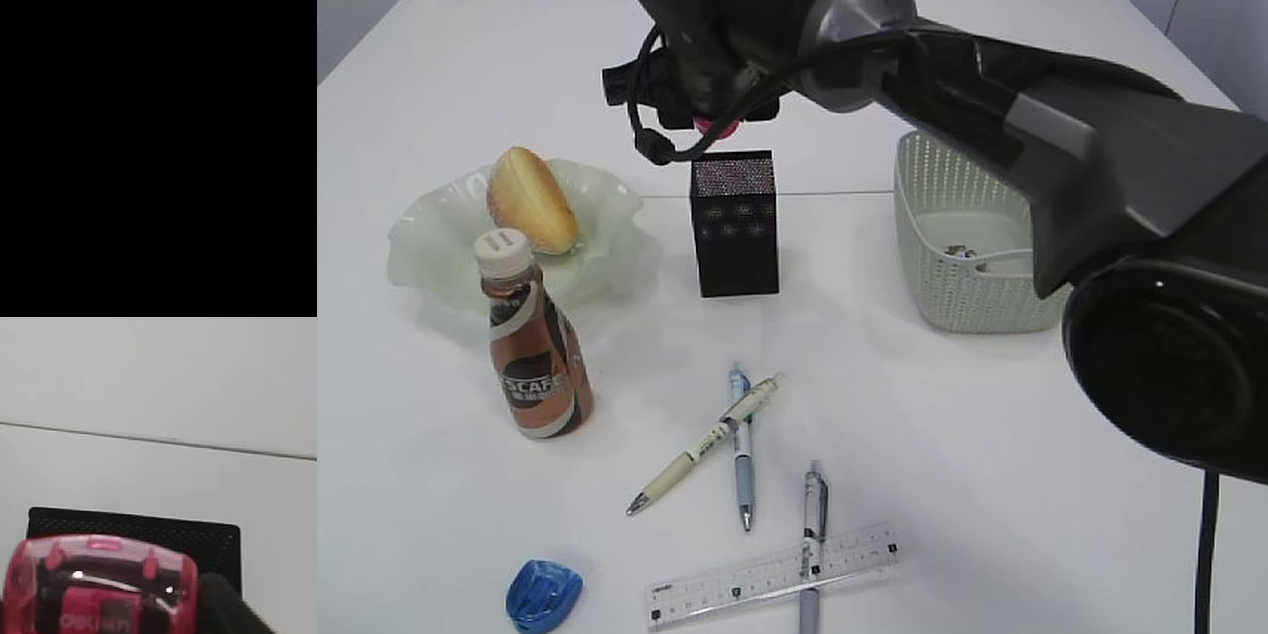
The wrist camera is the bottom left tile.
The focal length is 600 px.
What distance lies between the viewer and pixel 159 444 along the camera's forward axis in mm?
342

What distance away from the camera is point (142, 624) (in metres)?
0.105

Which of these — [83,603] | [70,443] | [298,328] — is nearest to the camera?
[83,603]

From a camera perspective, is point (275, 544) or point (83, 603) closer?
point (83, 603)

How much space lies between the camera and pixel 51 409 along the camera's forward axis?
13.63 inches

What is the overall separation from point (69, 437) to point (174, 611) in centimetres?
24.3

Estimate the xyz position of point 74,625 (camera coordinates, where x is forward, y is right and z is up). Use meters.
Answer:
(0.103, -0.014, -0.026)

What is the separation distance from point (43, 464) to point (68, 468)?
14mm

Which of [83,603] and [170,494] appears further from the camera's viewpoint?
[170,494]

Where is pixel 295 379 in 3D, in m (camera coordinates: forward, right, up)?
(0.367, 0.080, 0.057)

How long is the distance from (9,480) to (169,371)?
11.6cm

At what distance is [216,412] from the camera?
35.3cm

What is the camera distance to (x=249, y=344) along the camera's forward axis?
0.376 meters

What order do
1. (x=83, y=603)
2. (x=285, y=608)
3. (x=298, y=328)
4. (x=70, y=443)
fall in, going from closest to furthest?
1. (x=83, y=603)
2. (x=285, y=608)
3. (x=70, y=443)
4. (x=298, y=328)

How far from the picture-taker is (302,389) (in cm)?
36.4

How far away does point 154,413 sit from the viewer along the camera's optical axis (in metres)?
0.350

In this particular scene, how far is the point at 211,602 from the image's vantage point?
0.104 metres

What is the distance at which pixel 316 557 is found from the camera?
1.045 ft

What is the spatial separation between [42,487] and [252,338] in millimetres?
160

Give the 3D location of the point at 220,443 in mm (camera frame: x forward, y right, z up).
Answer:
(345, 34, 18)

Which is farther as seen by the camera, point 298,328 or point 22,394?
point 298,328

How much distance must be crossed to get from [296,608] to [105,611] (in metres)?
0.219
